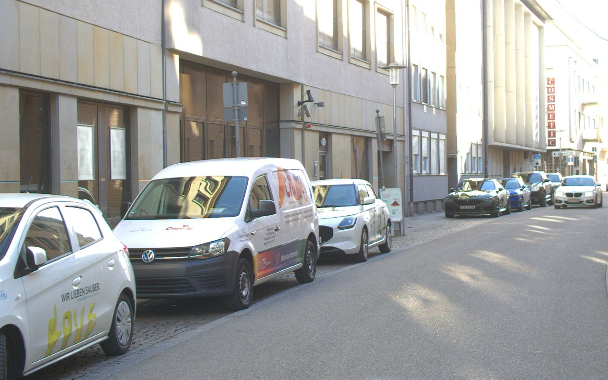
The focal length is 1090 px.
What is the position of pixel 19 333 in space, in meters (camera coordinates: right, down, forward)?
(-1.96, 1.02, 7.55)

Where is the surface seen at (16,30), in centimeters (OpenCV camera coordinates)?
(-378, -205, 1435)

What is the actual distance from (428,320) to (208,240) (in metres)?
2.66

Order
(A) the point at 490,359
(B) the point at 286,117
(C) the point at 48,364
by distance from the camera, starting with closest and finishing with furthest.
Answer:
(C) the point at 48,364, (A) the point at 490,359, (B) the point at 286,117

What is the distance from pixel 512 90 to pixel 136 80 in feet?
139

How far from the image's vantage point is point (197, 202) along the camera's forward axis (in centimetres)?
1497

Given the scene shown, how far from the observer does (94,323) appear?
28.7ft

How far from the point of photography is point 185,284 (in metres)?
12.0

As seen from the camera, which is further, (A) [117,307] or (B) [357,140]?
(B) [357,140]

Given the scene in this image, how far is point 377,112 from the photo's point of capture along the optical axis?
34.0 meters

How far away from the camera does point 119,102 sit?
17812mm

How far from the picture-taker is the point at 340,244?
18493mm

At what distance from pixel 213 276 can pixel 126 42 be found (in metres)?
7.07

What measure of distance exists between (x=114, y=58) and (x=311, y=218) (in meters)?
4.59

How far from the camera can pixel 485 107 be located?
52.1 m

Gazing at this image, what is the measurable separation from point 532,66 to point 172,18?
48.0m

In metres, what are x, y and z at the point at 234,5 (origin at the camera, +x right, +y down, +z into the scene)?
(-1.40, -3.72, 22.47)

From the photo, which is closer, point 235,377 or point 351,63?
point 235,377

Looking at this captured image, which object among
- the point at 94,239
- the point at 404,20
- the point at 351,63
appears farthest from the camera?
the point at 404,20

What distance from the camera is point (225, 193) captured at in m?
14.4

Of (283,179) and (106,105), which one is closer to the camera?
(283,179)

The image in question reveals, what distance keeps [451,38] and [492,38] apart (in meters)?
9.38

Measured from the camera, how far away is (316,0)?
28.6 metres
